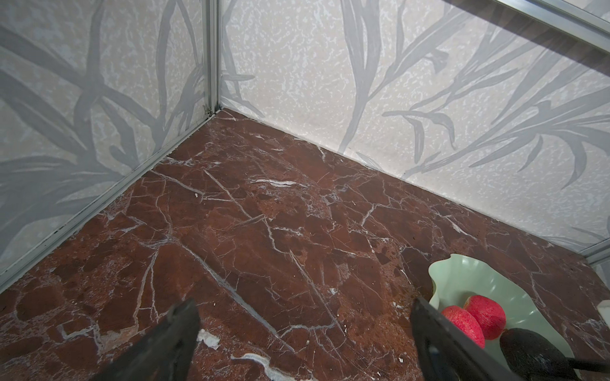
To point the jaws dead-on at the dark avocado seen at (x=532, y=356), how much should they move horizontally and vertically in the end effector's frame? Right: 284 millimeters, then down: 202 millimeters
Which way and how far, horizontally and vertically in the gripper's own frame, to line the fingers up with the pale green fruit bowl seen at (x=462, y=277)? Right: 287 millimeters, then down: 214 millimeters
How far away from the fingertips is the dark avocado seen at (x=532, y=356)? 358 millimeters
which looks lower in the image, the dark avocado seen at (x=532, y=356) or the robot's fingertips The dark avocado seen at (x=532, y=356)
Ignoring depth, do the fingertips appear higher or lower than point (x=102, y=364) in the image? Higher
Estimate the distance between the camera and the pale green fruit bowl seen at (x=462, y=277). 381 millimeters
